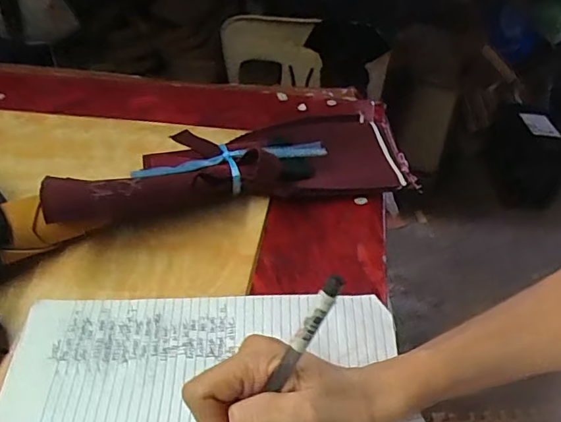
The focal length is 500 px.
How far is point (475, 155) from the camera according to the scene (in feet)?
6.234

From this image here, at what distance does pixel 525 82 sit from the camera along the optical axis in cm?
195.3

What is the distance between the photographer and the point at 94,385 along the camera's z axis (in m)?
0.319

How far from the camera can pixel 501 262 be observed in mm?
1646

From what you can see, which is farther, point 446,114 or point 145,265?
point 446,114

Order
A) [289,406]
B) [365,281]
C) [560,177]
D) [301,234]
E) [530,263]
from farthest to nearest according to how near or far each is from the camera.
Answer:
1. [560,177]
2. [530,263]
3. [301,234]
4. [365,281]
5. [289,406]

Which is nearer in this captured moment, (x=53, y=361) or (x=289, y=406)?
(x=289, y=406)

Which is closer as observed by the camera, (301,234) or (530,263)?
(301,234)

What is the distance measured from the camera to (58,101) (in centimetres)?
60.3

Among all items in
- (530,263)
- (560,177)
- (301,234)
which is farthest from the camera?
(560,177)

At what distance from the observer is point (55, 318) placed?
13.60 inches

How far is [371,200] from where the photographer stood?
45.9cm

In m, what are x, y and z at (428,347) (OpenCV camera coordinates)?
(0.087, 0.080, 0.295)

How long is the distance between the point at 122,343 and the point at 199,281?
0.075 m

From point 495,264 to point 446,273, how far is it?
0.180 metres

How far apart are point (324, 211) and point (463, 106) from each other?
1625mm

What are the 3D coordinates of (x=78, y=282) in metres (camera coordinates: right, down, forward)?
(-0.156, 0.055, 0.389)

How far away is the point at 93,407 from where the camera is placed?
0.309 meters

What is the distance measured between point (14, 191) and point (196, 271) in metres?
0.221

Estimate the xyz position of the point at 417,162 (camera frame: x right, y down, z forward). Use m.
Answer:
(0.499, -0.176, 1.820)

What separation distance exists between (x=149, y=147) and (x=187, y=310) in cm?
23.5

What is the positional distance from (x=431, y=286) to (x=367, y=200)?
3.931 feet

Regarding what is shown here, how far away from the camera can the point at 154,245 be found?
42.1 centimetres
